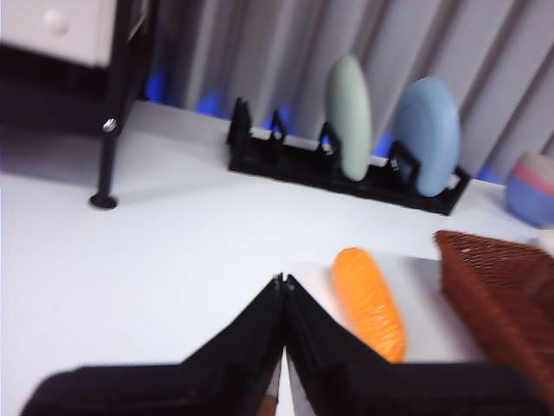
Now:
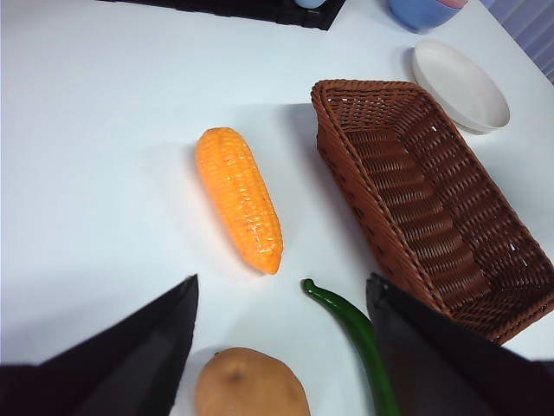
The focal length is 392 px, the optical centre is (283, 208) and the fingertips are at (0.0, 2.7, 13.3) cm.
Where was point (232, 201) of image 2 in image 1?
[360, 297]
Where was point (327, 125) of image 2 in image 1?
[450, 258]
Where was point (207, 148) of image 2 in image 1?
[342, 259]
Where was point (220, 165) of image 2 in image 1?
[352, 270]
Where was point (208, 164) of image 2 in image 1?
[341, 270]
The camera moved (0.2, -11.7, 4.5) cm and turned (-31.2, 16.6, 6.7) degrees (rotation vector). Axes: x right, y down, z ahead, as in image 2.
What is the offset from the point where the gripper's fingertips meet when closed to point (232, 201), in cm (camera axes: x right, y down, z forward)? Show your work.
In image 1: (360, 297)
Lens distortion: small
Without the rotation = (360, 297) rotated by (31.2, -16.6, -6.7) degrees = (240, 74)
Shift in y = 74 - 201 = -127 px
Pixels from centre = 74 - 208 = -134 px
Depth = (focal length * move down - pixels from centre * move ahead) / shift = (392 * (-11.7) - (-134) * 4.5) / (-127) = (-4586.4 - (-603)) / (-127) = -3983.4 / (-127) = 31.4 cm
Right of the camera = (x - centre x) * depth / focal length = (232 - 283) * 31.4 / 392 = -4.1 cm
Down from the camera = (y - centre y) * depth / focal length = (201 - 208) * 31.4 / 392 = -0.6 cm
From the fingertips = (right, down, depth) - fingertips = (-4.1, -0.6, 31.4) - (0.0, 2.7, 13.3) = (-4.1, -3.3, 18.1) cm
Would the fingertips close on that exact spot? no
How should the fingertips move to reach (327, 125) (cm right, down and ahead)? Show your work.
In image 1: (450, 258)
Lens distortion: small
Without the rotation = (450, 258) rotated by (31.2, -16.6, -6.7) degrees = (326, 23)
Shift in y = 23 - 125 = -102 px
Pixels from centre = 23 - 208 = -185 px
Depth = (focal length * move down - pixels from centre * move ahead) / shift = (392 * (-11.7) - (-185) * 4.5) / (-102) = (-4586.4 - (-832.5)) / (-102) = -3753.9 / (-102) = 36.8 cm
Right of the camera = (x - centre x) * depth / focal length = (327 - 283) * 36.8 / 392 = 4.1 cm
Down from the camera = (y - centre y) * depth / focal length = (125 - 208) * 36.8 / 392 = -7.8 cm
From the fingertips = (right, down, depth) - fingertips = (4.1, -7.8, 36.8) - (0.0, 2.7, 13.3) = (4.1, -10.5, 23.5) cm
Would the fingertips close on that exact spot? no
